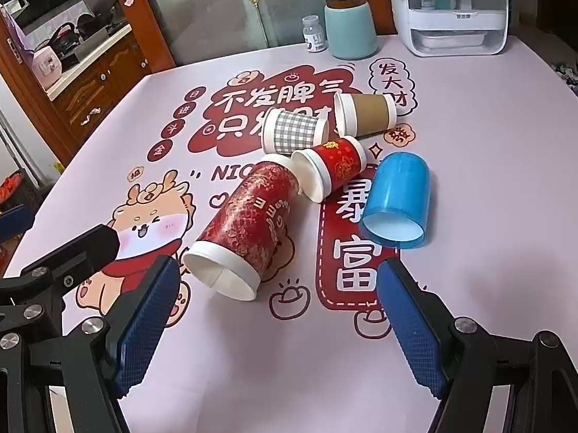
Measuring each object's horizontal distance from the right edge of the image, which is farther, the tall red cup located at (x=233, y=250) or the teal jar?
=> The tall red cup.
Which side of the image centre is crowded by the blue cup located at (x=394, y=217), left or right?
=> Right.
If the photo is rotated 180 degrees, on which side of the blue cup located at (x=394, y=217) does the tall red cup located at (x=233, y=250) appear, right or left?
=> Right.
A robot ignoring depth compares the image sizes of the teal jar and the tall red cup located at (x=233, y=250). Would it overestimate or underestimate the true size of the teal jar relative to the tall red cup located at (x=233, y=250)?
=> Underestimate.
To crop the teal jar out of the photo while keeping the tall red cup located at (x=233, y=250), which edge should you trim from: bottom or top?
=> Top.
